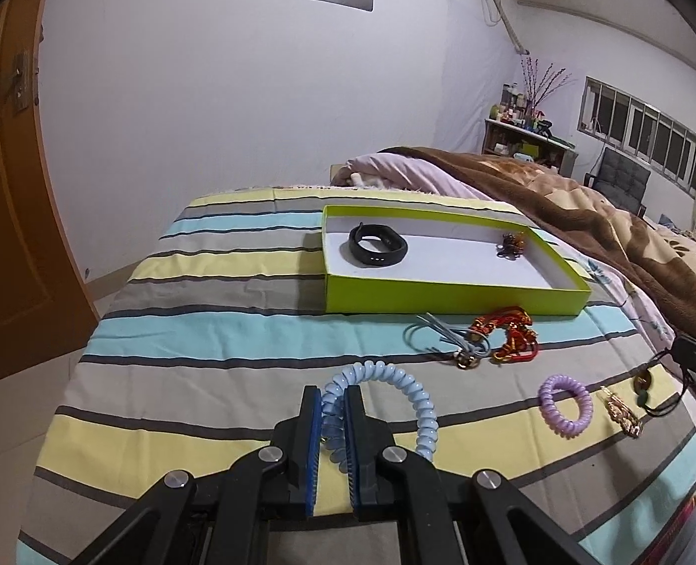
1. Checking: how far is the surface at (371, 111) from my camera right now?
143.8 cm.
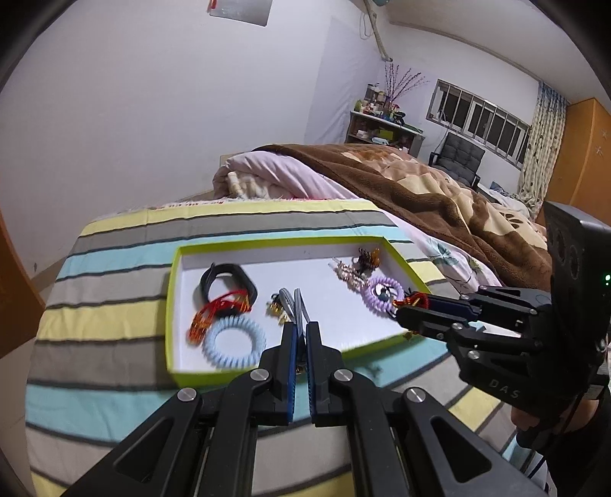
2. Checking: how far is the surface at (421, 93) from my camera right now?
177.8 cm.
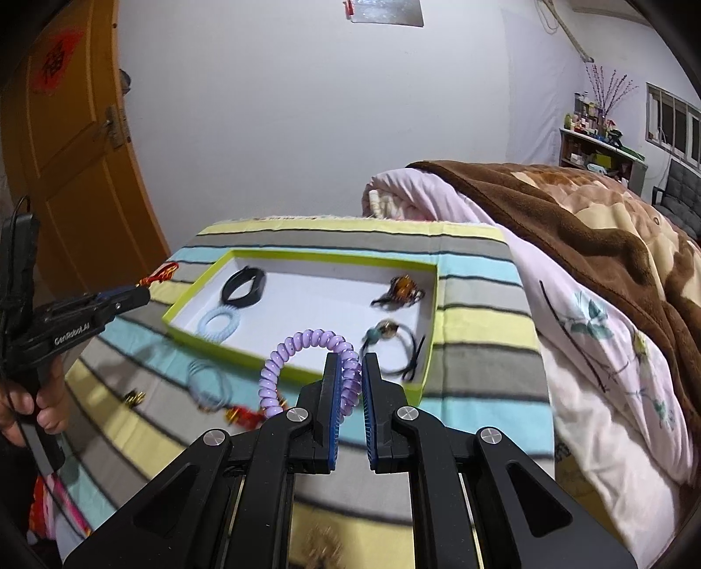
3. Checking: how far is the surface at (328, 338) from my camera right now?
13.6 cm.
